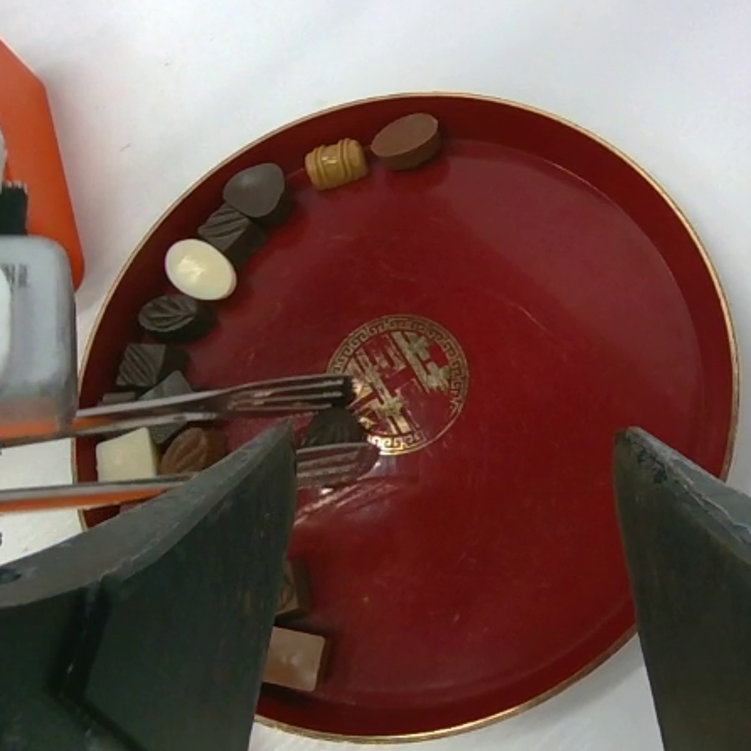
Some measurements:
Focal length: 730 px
the red plate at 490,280 forward separation from the gripper tips along the tool axis = 0.172m
TCP lateral offset to the red plate = right by 0.017m
approach-axis distance from the gripper tips to the chocolate at 406,145 = 0.239m
